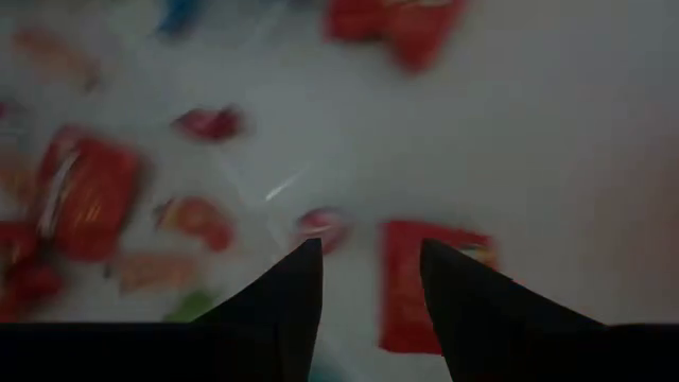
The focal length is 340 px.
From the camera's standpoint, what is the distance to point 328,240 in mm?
194

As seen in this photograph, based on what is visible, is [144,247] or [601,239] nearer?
[601,239]

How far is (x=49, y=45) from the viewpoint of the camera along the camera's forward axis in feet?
0.762

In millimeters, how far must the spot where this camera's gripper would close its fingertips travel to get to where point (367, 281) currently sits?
111

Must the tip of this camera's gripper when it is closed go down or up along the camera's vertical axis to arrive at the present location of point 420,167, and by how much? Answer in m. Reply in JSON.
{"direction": "up", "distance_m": 0.034}

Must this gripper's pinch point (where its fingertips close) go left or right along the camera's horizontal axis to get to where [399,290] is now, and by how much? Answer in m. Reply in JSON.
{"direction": "right", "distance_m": 0.023}

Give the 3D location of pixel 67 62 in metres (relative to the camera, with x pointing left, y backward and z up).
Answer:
(0.186, -0.231, 0.088)

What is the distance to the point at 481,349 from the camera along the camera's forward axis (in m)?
0.070

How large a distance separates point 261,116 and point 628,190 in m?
0.222

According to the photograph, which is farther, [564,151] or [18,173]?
[18,173]

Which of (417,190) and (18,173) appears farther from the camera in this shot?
(18,173)

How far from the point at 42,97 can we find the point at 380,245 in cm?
24.9

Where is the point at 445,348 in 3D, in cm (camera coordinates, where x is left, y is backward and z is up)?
(-2.6, -8.8, -4.0)

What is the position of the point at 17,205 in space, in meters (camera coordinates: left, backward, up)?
(0.218, -0.230, -0.009)

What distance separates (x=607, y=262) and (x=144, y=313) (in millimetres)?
291

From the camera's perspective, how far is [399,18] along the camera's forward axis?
7.44 inches

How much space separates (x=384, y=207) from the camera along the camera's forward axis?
21.2 cm

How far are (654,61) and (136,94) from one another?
315mm

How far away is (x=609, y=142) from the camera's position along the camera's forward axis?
198 mm

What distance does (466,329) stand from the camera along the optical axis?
0.247 feet

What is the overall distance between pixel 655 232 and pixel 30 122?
402 mm

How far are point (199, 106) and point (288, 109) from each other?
58 mm

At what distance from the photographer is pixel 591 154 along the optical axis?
0.199 metres

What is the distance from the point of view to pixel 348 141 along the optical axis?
21.4 cm

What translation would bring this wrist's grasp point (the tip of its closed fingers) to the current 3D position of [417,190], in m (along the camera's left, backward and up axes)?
(-0.035, -0.101, 0.020)
